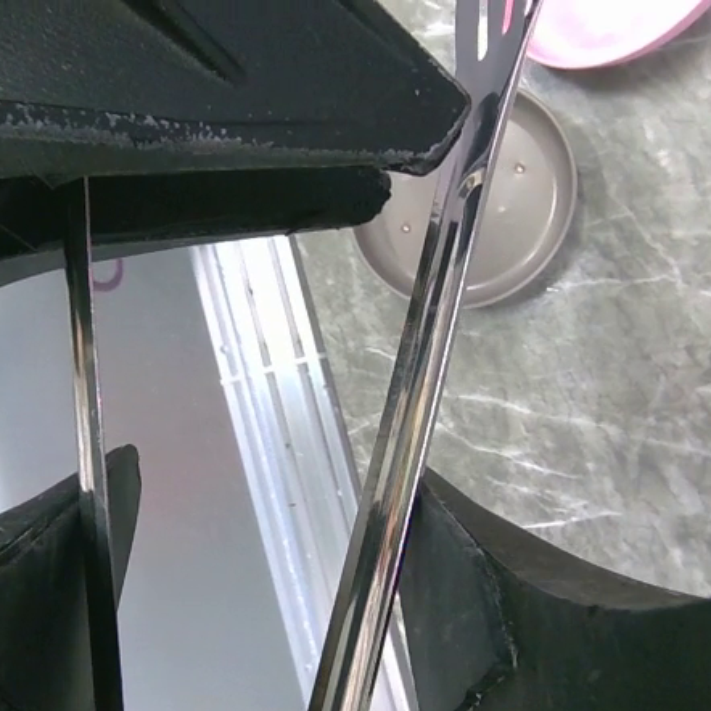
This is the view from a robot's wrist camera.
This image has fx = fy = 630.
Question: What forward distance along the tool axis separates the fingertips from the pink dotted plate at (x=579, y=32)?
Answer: 23.5 centimeters.

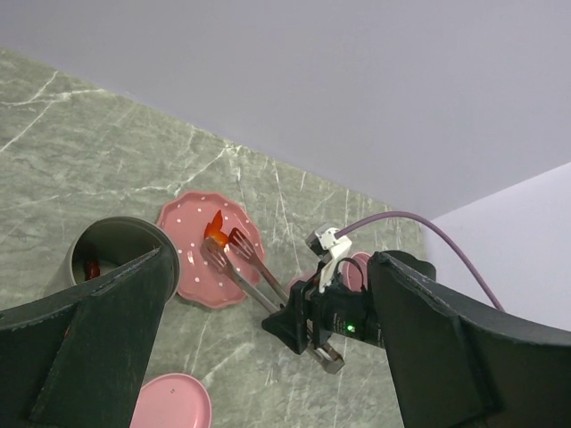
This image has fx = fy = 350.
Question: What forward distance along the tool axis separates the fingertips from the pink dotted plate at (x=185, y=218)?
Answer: 27.4 centimeters.

